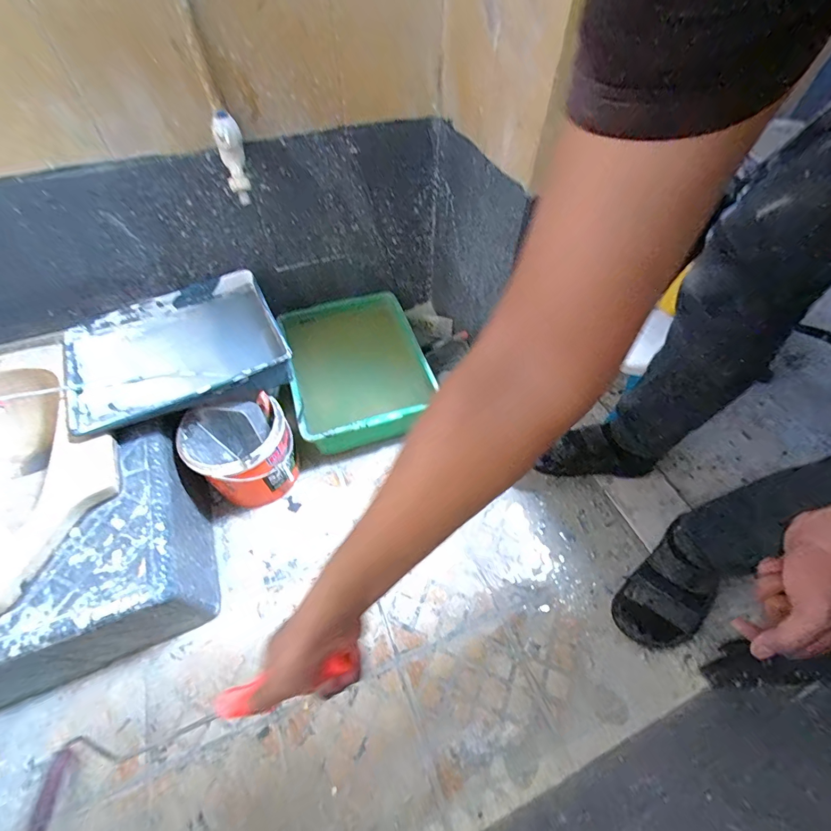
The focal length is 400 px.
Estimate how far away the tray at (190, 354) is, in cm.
75.8
